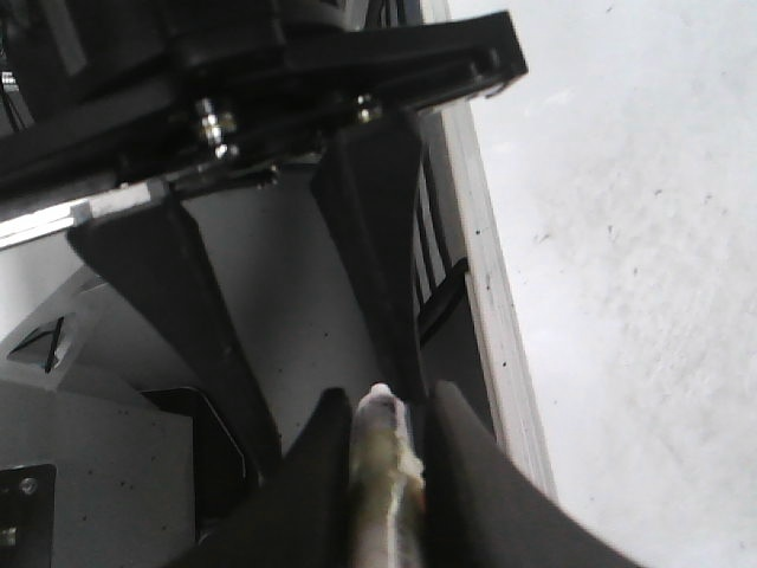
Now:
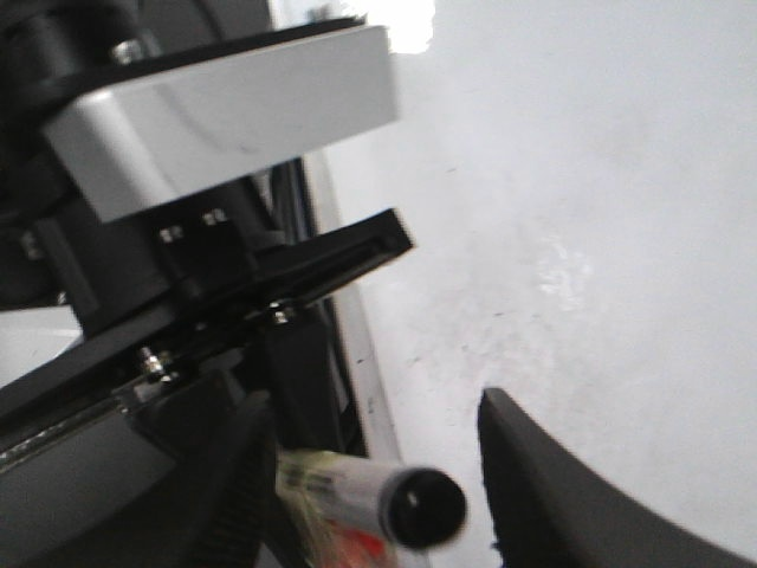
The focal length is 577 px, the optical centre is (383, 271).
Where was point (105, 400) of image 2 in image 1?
moved
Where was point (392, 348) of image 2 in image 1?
[516, 221]
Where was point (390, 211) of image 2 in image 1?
moved
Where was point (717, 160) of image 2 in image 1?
out of view
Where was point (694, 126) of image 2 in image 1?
out of view
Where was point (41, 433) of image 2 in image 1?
moved
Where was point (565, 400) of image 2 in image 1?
[737, 298]
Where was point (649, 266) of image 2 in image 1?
out of view
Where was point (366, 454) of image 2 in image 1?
[479, 333]
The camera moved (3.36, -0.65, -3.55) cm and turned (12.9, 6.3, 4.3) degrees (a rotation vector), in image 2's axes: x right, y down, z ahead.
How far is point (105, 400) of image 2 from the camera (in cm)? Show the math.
In image 1: it moved, so can't triangulate
Depth by eye: about 15.8 cm
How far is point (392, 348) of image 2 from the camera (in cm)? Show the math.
In image 1: (516, 221)
Lens distortion: small
Corrected for the turn = (516, 221) rotated by (-12.9, -6.3, -4.3) degrees = (452, 344)
Shift in x = 452 - 392 = 60 px
Pixels from centre = 452 - 383 = 69 px
Depth = (focal length * move right - pixels from centre * move ahead) / shift = (577 * 3.36 - 69 * (-3.55)) / 60 = (1938.72 - (-244.95)) / 60 = 2183.67 / 60 = 36.4 cm
